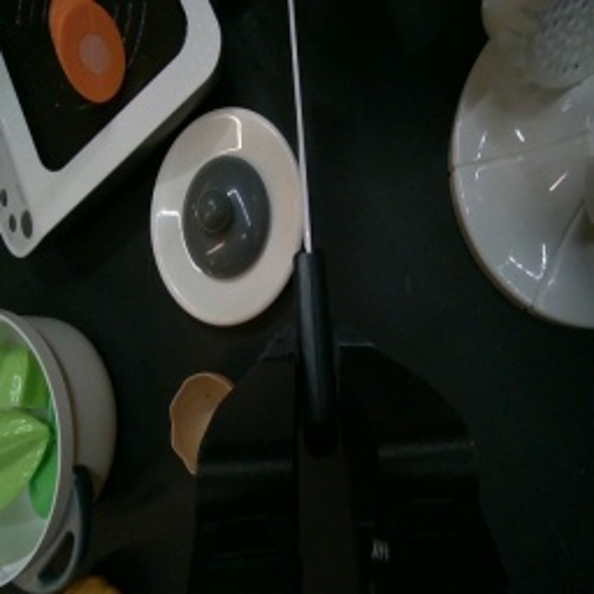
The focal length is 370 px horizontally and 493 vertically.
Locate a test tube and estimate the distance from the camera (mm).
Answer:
No test tube in view, so I can't say.
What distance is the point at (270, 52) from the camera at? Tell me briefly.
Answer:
The point at (270, 52) sits about 206 millimetres away.
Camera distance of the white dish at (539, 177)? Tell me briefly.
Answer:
Somewhere near 161 millimetres.
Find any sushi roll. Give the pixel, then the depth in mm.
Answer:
This photo doesn't show any sushi roll.
